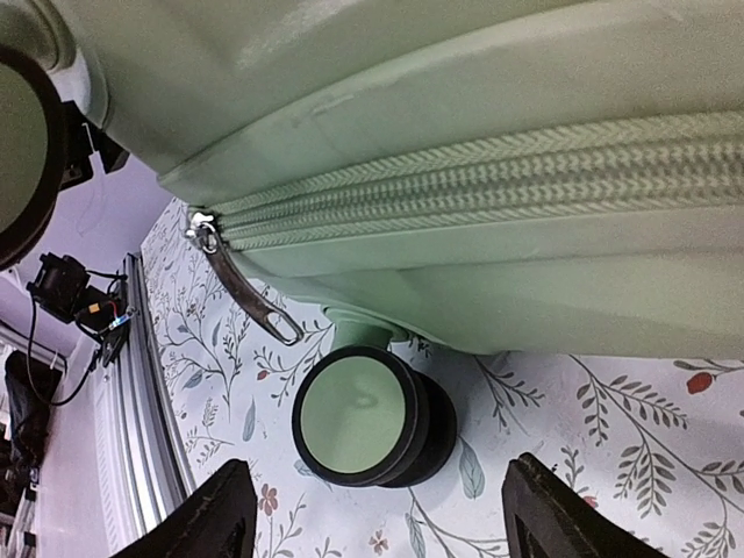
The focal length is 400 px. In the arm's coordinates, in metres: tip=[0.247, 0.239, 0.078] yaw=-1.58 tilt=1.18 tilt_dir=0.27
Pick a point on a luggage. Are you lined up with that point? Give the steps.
Luggage: pixel (479, 177)
Going straight down, the gripper lands at: (480, 493)
Offset right in the picture ≈ 0.053 m
Offset up in the picture ≈ 0.030 m
Picture right, in the arm's axes = (cos(yaw), sin(yaw)) = (cos(-1.58), sin(-1.58)) = (-0.009, -1.000)
Picture up, in the arm's axes = (-sin(yaw), cos(yaw)) = (1.000, -0.009)
Move = offset right × picture right + offset up × picture up = 0.053 × (-0.009, -1.000) + 0.030 × (1.000, -0.009) = (0.030, -0.053) m
New position = tip + move = (0.247, 0.239) + (0.030, -0.053) = (0.277, 0.186) m
Length of the move = √(0.030² + (-0.053)²) = 0.061 m
Lined up (within 0.02 m)? 0.061 ≥ 0.02, so no
